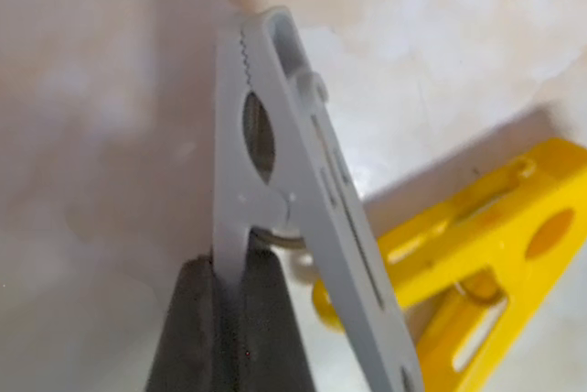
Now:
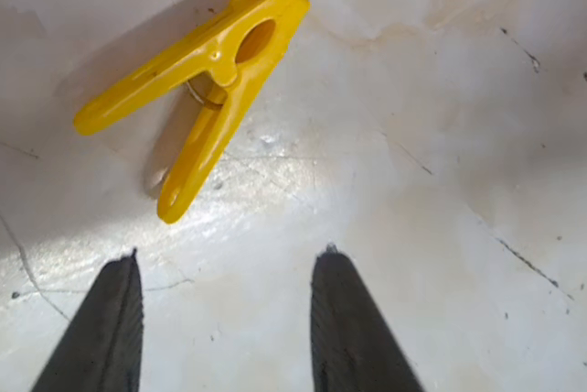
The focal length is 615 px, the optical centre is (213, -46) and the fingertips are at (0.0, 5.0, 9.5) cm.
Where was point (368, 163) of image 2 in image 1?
out of view
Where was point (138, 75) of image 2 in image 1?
[399, 256]
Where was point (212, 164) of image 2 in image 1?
[476, 385]
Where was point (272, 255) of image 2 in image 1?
out of view
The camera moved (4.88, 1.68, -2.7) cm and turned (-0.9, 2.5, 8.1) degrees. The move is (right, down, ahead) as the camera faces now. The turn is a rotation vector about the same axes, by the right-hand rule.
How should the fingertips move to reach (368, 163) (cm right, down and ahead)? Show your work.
Same point in image 1: out of view, so can't triangulate
Depth: about 15.8 cm
Right of the camera: about 4.0 cm
Down from the camera: about 5.0 cm
From the fingertips = (right, down, depth) - fingertips = (4.0, 5.0, 15.8) - (0.0, 5.0, 9.5) = (4.0, 0.0, 6.3) cm
Between the fingers? no
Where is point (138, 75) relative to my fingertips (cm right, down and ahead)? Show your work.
Same point in image 1: (399, 256)
Lens distortion: small
Corrected for the turn = (399, 256) rotated by (0.9, -2.5, -8.1) degrees = (408, 214)
Disparity in x = 408 - 138 = 270 px
Pixels from centre = 408 - 213 = 195 px
Depth = (focal length * move right - pixels from centre * move ahead) / disparity = (615 * 4.88 - 195 * (-2.7)) / 270 = (3001.2 - (-526.5)) / 270 = 3527.7 / 270 = 13.1 cm
Right of the camera: about -1.6 cm
Down from the camera: about 2.4 cm
From the fingertips = (right, down, depth) - fingertips = (-1.6, 2.4, 13.1) - (0.0, 5.0, 9.5) = (-1.6, -2.6, 3.6) cm
Between the fingers? no
